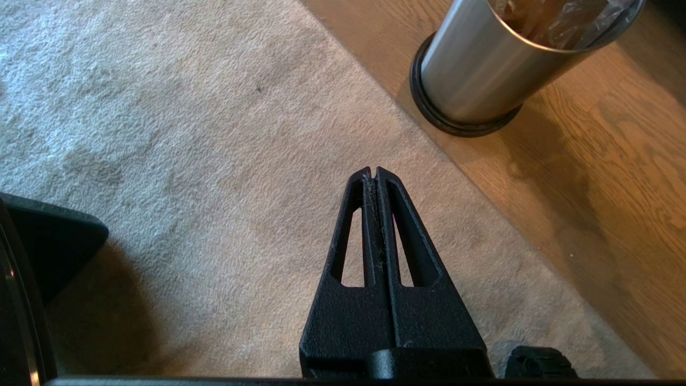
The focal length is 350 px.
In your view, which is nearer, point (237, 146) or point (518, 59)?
point (518, 59)

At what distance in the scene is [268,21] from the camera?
0.71 meters

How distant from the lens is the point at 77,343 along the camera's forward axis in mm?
645

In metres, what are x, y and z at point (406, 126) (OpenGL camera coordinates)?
(0.125, 0.148, -0.692)

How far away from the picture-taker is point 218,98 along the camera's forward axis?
27.10 inches

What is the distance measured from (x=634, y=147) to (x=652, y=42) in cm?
22.8

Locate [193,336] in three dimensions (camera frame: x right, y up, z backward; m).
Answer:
(-0.276, -0.251, -0.646)

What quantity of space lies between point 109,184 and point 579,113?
36.99 inches

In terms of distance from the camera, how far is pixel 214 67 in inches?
27.34

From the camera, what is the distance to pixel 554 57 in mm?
402

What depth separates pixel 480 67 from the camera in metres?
0.49

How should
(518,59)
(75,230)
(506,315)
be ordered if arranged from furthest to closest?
(506,315)
(75,230)
(518,59)

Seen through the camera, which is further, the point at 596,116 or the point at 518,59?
the point at 596,116

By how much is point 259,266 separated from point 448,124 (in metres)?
0.45

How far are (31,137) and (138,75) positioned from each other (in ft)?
0.77

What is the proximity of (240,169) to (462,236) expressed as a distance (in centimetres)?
44.6

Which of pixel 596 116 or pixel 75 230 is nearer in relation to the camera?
pixel 75 230

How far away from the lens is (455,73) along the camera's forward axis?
0.54m

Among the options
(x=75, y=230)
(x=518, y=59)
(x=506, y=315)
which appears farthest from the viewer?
(x=506, y=315)

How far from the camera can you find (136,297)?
651 mm

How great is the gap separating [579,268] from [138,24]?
3.277ft

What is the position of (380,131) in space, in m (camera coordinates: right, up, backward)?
(0.073, 0.138, -0.689)

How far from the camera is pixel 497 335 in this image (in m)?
0.66
